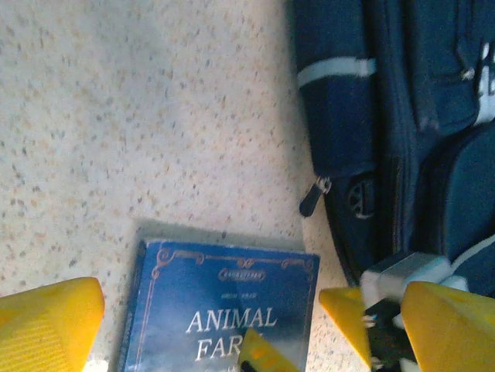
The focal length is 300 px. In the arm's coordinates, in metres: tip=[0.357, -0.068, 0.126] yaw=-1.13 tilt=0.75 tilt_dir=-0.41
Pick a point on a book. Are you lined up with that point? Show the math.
Book: at (198, 294)
Where the gripper would land if it went straight down: (154, 243)
Gap right in the image ≈ 0.029 m
Gap up in the image ≈ -0.037 m
Image right, in the arm's axes = (cos(yaw), sin(yaw)) = (cos(-1.13), sin(-1.13)) = (0.427, -0.904)
Image up, in the arm's axes = (-sin(yaw), cos(yaw)) = (0.904, 0.427)
Move = gap right × image right + gap up × image up = 0.029 × (0.427, -0.904) + (-0.037) × (0.904, 0.427) = (-0.021, -0.042) m
New position = tip + move = (0.357, -0.068) + (-0.021, -0.042) = (0.336, -0.110) m
Length of the move = √((-0.021)² + (-0.042)²) = 0.047 m
Lined up (within 0.02 m)? 0.047 ≥ 0.02, so no
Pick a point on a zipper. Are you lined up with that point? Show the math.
Zipper: at (322, 186)
Where the gripper would land if it went straight down: (154, 243)
Gap right in the image ≈ 0.127 m
Gap up in the image ≈ 0.033 m
Image right, in the arm's axes = (cos(yaw), sin(yaw)) = (cos(-1.13), sin(-1.13)) = (0.427, -0.904)
Image up, in the arm's axes = (-sin(yaw), cos(yaw)) = (0.904, 0.427)
Move = gap right × image right + gap up × image up = 0.127 × (0.427, -0.904) + 0.033 × (0.904, 0.427) = (0.084, -0.101) m
New position = tip + move = (0.357, -0.068) + (0.084, -0.101) = (0.441, -0.169) m
Length of the move = √(0.084² + (-0.101)²) = 0.131 m
Lined up (within 0.02 m)? 0.131 ≥ 0.02, so no
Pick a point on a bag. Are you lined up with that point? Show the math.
Bag: at (396, 75)
Where the gripper would land if it went straight down: (154, 243)
Gap right in the image ≈ 0.153 m
Gap up in the image ≈ 0.111 m
Image right, in the arm's axes = (cos(yaw), sin(yaw)) = (cos(-1.13), sin(-1.13)) = (0.427, -0.904)
Image up, in the arm's axes = (-sin(yaw), cos(yaw)) = (0.904, 0.427)
Move = gap right × image right + gap up × image up = 0.153 × (0.427, -0.904) + 0.111 × (0.904, 0.427) = (0.166, -0.091) m
New position = tip + move = (0.357, -0.068) + (0.166, -0.091) = (0.523, -0.159) m
Length of the move = √(0.166² + (-0.091)²) = 0.189 m
Lined up (within 0.02 m)? 0.189 ≥ 0.02, so no
